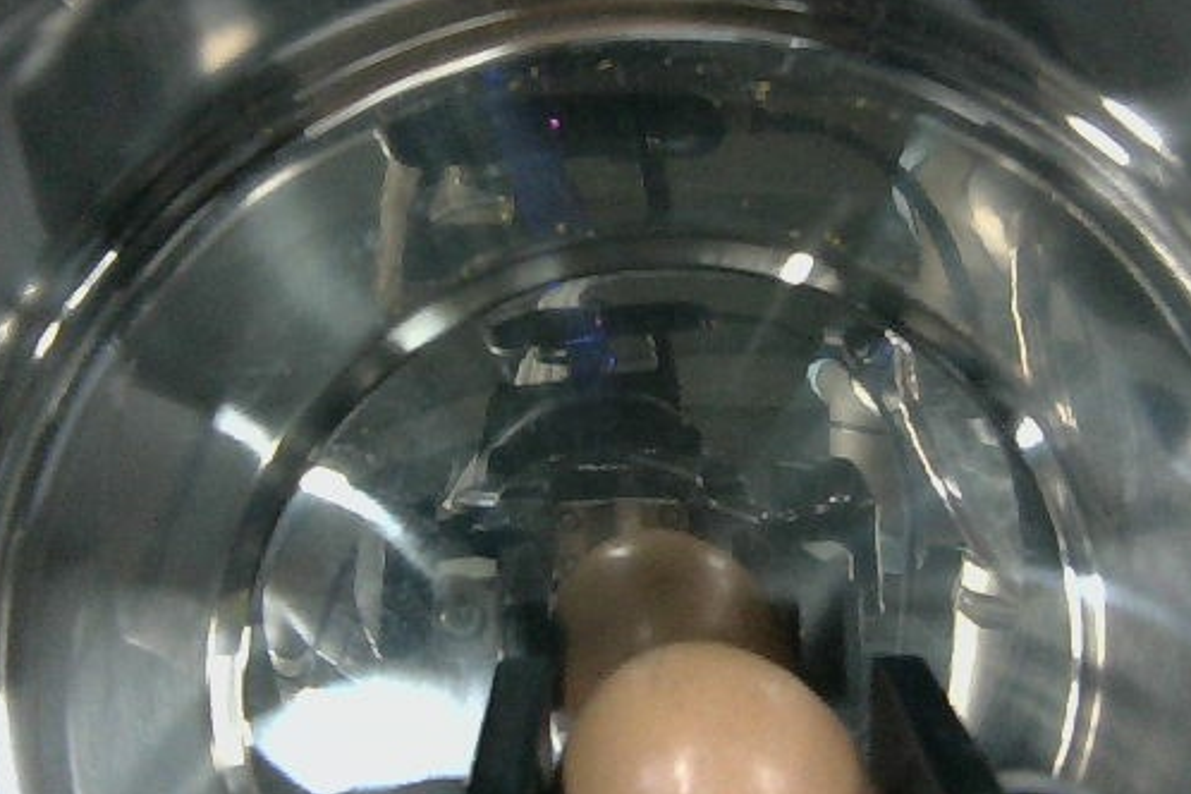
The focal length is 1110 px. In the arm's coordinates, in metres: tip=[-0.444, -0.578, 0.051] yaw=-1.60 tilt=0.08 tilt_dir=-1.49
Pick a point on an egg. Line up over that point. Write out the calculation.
Egg: at (725, 773)
Spot straight below the gripper: (709, 721)
Offset right in the image ≈ -0.003 m
Offset up in the image ≈ 0.010 m (measured parallel to the ground, though from here the point appears below the landing spot)
Image right, in the arm's axes = (cos(yaw), sin(yaw)) = (cos(-1.60), sin(-1.60)) = (-0.029, -1.000)
Image up, in the arm's axes = (-sin(yaw), cos(yaw)) = (1.000, -0.029)
Move = offset right × image right + offset up × image up = -0.003 × (-0.029, -1.000) + 0.010 × (1.000, -0.029) = (0.010, 0.003) m
Goal = tip + move = (-0.444, -0.578) + (0.010, 0.003) = (-0.434, -0.575) m
Length of the move = √(0.010² + 0.003²) = 0.010 m
Lined up before moving (within 0.02 m)? 0.010 < 0.02, so yes
